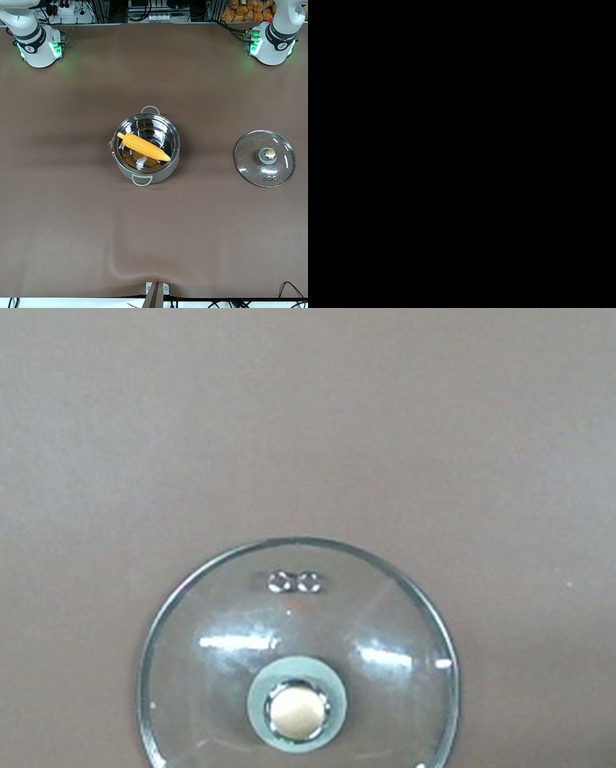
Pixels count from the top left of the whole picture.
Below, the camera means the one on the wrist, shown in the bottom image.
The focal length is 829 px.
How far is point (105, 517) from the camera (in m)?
0.61
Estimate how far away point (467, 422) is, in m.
0.60
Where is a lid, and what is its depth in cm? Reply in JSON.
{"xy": [299, 697], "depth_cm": 56.6}
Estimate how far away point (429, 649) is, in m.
0.62
